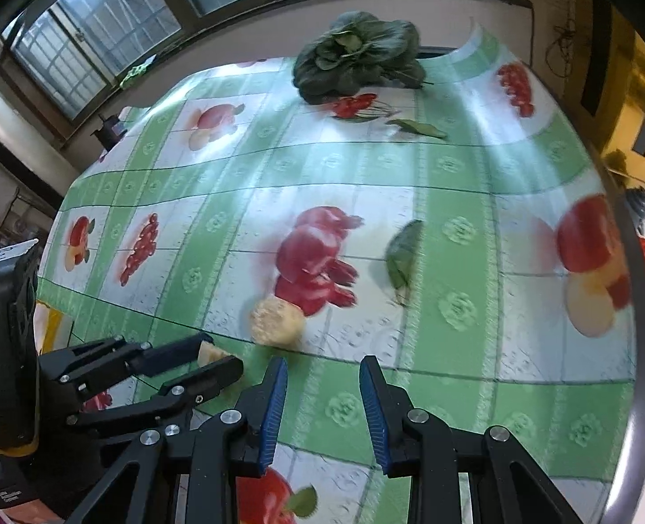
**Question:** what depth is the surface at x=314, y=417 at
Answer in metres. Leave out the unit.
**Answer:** 0.142

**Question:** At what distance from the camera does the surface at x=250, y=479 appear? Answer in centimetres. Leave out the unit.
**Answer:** 12.9

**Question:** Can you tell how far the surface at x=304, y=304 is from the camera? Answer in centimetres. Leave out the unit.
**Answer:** 17.9

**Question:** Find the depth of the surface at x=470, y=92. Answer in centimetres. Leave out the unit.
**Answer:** 23.7

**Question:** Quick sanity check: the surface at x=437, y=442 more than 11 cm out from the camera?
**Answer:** No

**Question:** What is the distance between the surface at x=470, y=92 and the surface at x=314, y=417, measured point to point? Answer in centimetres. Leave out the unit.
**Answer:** 35.1

